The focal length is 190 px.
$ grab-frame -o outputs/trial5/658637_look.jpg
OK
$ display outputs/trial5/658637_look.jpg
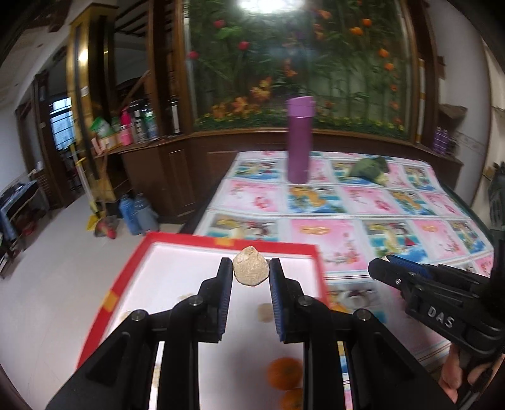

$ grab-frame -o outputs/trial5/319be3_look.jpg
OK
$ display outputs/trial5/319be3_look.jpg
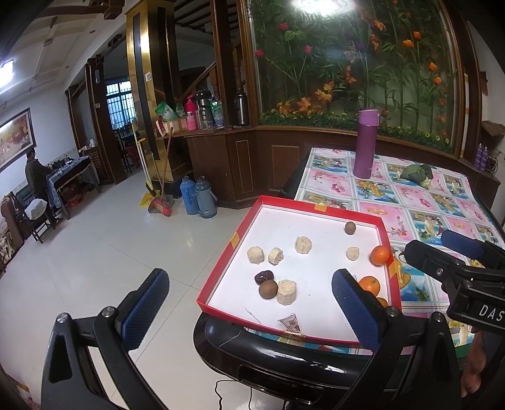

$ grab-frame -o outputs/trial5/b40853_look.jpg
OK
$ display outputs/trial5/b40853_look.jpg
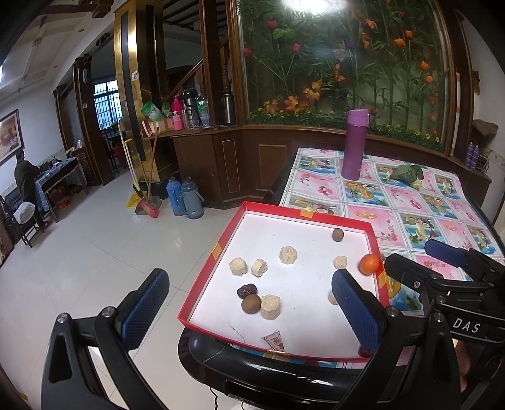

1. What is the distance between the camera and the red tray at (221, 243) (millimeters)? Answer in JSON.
{"answer_mm": 306}
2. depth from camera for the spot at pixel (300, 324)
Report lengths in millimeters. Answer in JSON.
{"answer_mm": 211}
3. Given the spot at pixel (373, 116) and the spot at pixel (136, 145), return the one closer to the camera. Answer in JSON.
{"answer": "spot at pixel (373, 116)"}
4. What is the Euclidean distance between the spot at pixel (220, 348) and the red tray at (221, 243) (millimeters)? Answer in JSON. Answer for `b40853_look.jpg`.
{"answer_mm": 163}
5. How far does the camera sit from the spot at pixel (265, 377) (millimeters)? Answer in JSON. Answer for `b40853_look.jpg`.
{"answer_mm": 162}
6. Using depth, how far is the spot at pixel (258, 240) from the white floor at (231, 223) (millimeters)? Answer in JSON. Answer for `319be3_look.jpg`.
{"answer_mm": 1360}
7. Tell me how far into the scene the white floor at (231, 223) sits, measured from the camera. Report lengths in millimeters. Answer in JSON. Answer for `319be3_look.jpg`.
{"answer_mm": 1683}
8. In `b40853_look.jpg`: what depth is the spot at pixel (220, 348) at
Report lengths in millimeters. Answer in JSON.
{"answer_mm": 192}
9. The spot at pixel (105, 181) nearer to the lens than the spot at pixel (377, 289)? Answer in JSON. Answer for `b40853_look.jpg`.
{"answer": false}
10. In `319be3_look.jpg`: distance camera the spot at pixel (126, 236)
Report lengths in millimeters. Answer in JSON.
{"answer_mm": 1640}
